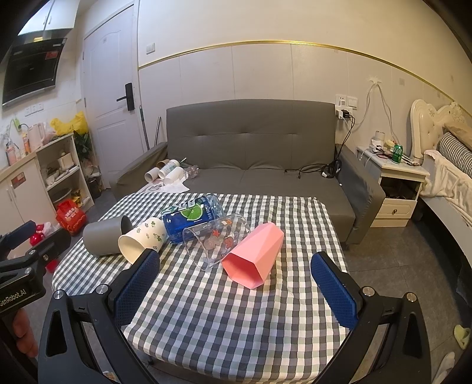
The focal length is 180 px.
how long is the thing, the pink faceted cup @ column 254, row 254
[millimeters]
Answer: I'd say 110 millimeters.
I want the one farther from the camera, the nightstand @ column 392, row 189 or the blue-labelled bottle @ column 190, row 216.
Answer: The nightstand, by depth.
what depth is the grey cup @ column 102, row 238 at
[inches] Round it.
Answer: Around 10 inches.
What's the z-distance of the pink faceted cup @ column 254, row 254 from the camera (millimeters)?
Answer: That's 225 millimeters.
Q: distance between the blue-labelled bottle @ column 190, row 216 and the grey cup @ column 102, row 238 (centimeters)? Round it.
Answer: My estimate is 18 centimeters.
